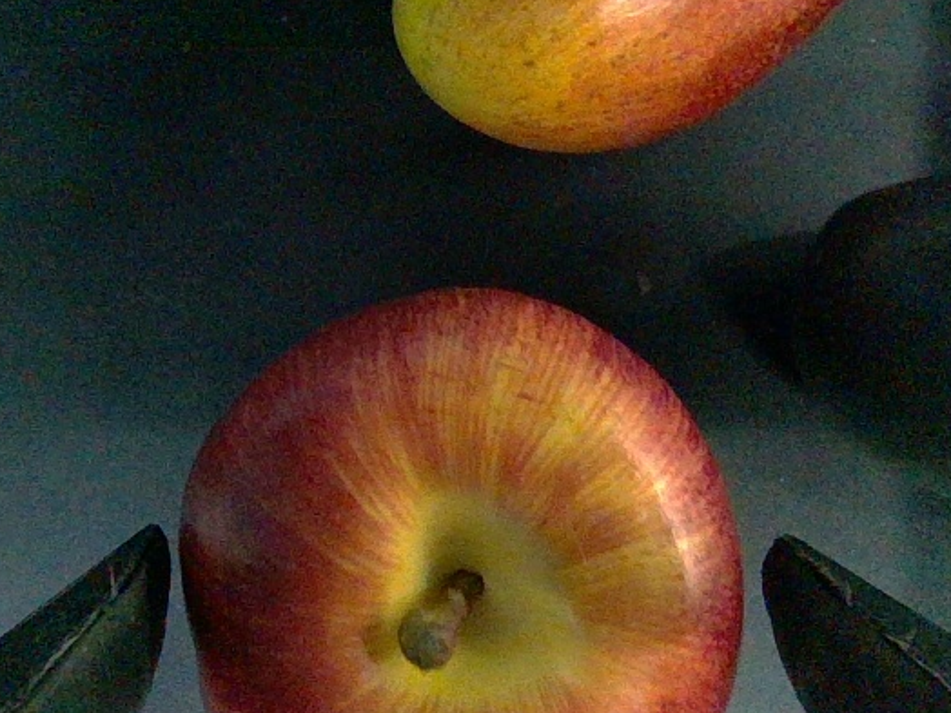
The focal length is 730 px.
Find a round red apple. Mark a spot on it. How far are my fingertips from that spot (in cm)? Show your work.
Where the fingertips would meet: pixel (463, 557), depth ≈ 10.0 cm
Round red apple: pixel (460, 498), depth ≈ 8.2 cm
Forward = object depth - fingertip depth = 8.2 - 10.0 = -1.8 cm
Right of the fingertips ≈ -0.2 cm
Down from the fingertips ≈ -1.1 cm
Straight-line distance = √(forward² + right² + down²) = √((-1.8)² + (-0.2)² + (-1.1)²) = 2.1 cm
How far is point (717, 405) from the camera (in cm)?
14.9
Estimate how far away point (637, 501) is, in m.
0.08
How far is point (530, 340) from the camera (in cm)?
8.6
